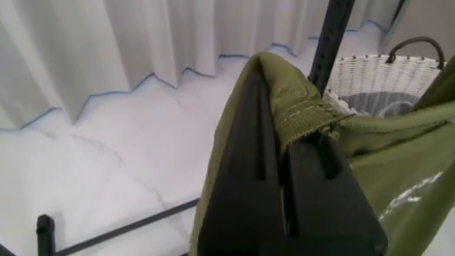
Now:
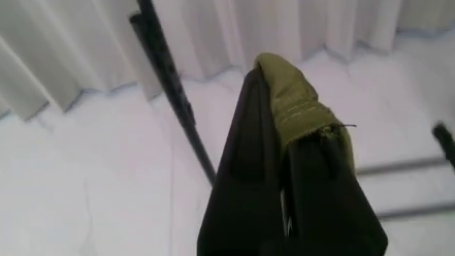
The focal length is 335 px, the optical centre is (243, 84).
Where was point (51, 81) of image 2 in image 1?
out of view
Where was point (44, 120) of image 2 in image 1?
out of view
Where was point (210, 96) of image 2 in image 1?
[21, 145]
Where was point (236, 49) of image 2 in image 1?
[48, 88]
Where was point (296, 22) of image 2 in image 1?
[115, 55]
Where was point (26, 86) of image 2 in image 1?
out of view
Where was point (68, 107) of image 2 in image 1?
out of view
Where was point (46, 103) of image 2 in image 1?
out of view
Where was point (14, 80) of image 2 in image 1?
out of view
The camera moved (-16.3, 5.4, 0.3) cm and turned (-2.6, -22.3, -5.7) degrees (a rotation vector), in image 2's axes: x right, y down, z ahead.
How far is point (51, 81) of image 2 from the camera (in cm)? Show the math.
In image 1: out of view, so can't triangulate
Depth by eye ~ 132.3 cm
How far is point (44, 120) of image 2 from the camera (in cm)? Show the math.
In image 1: out of view, so can't triangulate
Depth by eye ~ 139.1 cm
